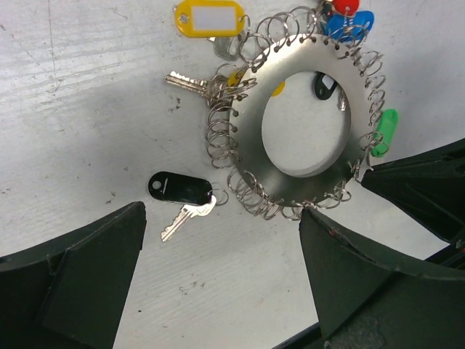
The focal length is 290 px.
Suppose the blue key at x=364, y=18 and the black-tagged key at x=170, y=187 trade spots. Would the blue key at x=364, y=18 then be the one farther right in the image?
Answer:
no
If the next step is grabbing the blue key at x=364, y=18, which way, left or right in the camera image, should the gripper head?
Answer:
right
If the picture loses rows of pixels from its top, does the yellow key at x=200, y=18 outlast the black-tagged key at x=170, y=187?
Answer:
no
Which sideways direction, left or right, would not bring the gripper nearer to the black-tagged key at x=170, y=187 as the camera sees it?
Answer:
right
